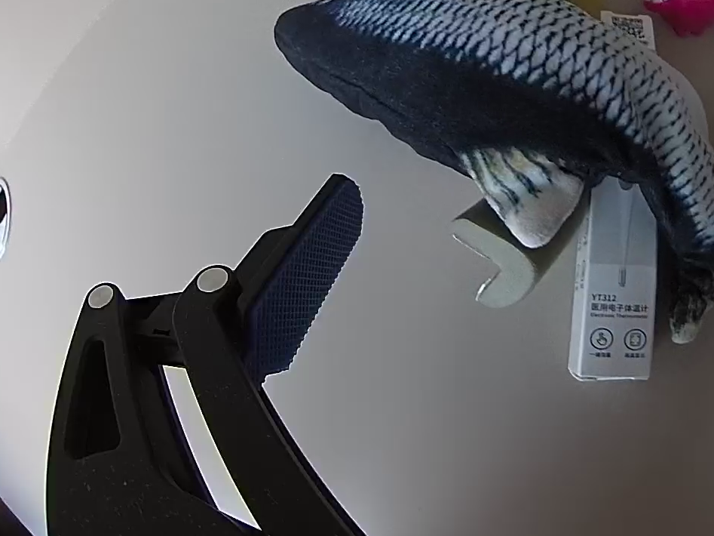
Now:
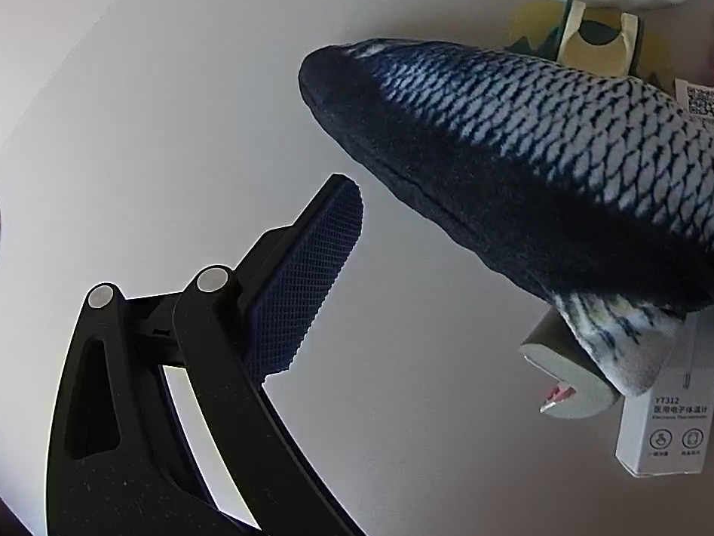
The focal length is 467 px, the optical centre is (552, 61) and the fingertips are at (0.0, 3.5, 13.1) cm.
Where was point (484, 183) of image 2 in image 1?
[409, 72]
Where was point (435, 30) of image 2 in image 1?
out of view
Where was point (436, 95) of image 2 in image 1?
[376, 15]
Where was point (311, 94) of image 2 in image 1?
[282, 38]
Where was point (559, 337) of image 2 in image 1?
[481, 213]
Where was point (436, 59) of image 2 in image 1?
out of view
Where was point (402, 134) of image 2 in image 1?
[349, 47]
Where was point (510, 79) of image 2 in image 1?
out of view
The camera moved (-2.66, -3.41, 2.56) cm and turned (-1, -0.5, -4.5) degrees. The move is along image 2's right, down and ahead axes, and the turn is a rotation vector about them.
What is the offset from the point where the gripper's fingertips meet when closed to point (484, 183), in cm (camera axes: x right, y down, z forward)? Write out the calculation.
Same point in image 1: (409, 72)
Lens distortion: small
Without the rotation = (409, 72) rotated by (1, 0.5, 4.5) degrees = (413, 53)
Shift in y = 53 - 183 = -130 px
Pixels from centre = 53 - 61 = -8 px
Depth = (focal length * move down - pixels from centre * move ahead) / shift = (467 * (-3.41) - (-8) * 2.56) / (-130) = (-1592.47 - (-20.48)) / (-130) = -1571.99 / (-130) = 12.1 cm
Right of the camera = (x - centre x) * depth / focal length = (484 - 552) * 12.1 / 467 = -1.8 cm
Down from the camera = (y - centre y) * depth / focal length = (183 - 61) * 12.1 / 467 = 3.2 cm
From the fingertips = (right, down, depth) - fingertips = (-1.8, 3.2, 12.1) - (0.0, 3.5, 13.1) = (-1.8, -0.3, -1.0) cm
Is that point where the fingertips would close? yes
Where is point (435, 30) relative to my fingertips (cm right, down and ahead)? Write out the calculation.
Same point in image 1: out of view, so can't triangulate
Estimated depth ≈ 22.2 cm
Right of the camera = (x - centre x) * depth / focal length = (435 - 552) * 22.2 / 467 = -5.6 cm
Down from the camera = (y - centre y) * depth / focal length = (30 - 61) * 22.2 / 467 = -1.5 cm
From the fingertips = (right, down, depth) - fingertips = (-5.6, -1.5, 22.2) - (0.0, 3.5, 13.1) = (-5.6, -5.0, 9.1) cm
Is that point where the fingertips would close? no
